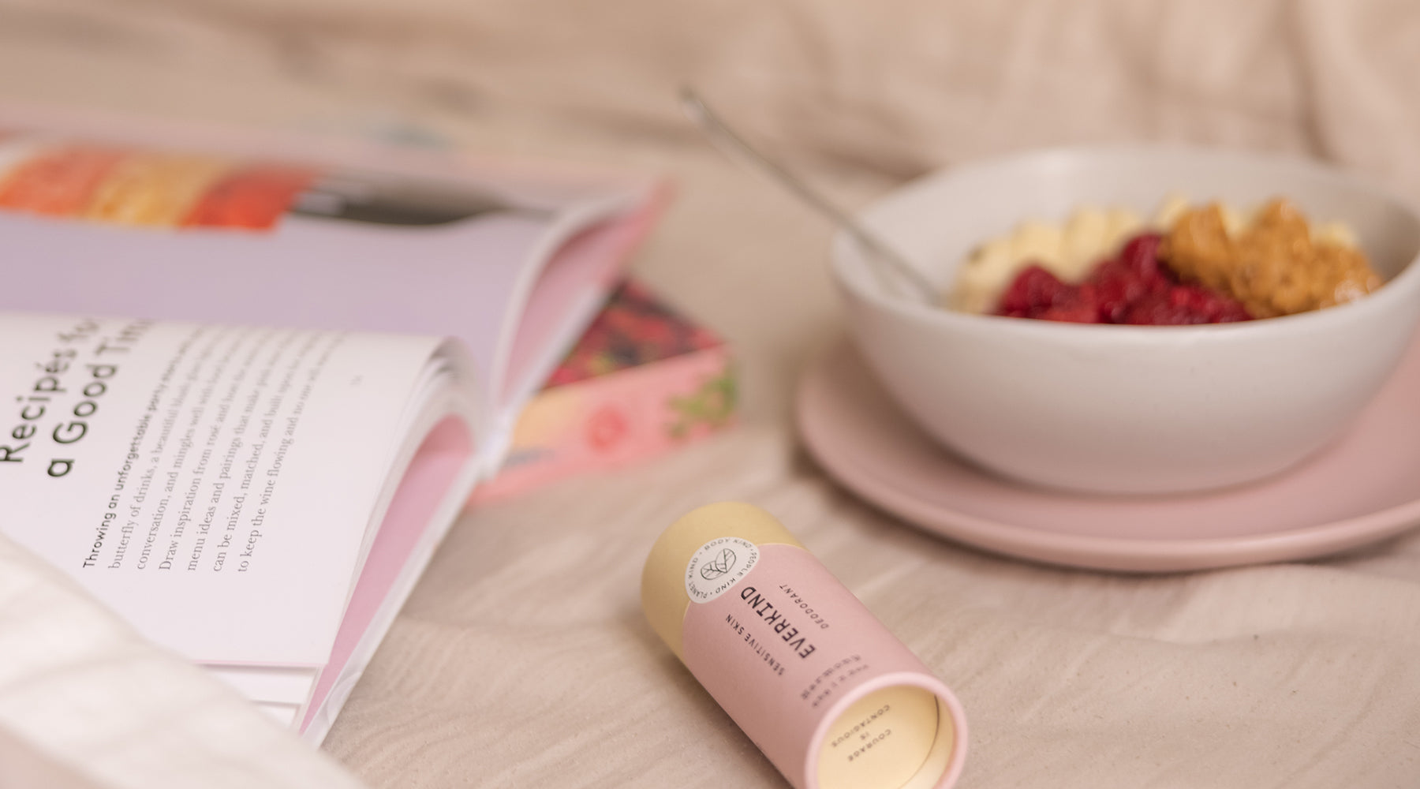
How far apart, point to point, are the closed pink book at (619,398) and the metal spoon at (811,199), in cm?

roughly 9.1 cm

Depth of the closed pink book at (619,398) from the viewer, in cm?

roughly 58.6 cm

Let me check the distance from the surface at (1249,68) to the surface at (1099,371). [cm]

roughly 24.3 cm

